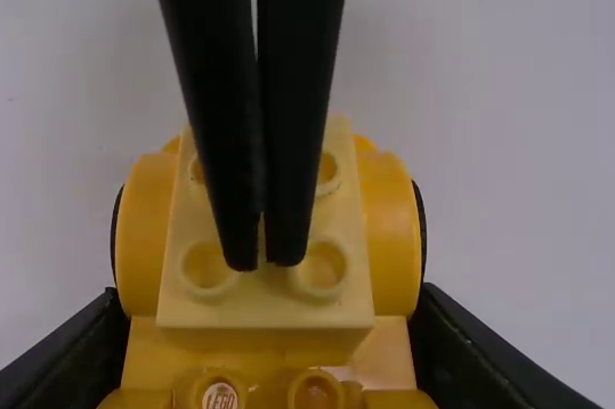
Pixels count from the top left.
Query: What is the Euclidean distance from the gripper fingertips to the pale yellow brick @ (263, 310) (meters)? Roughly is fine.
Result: Roughly 0.03 m.
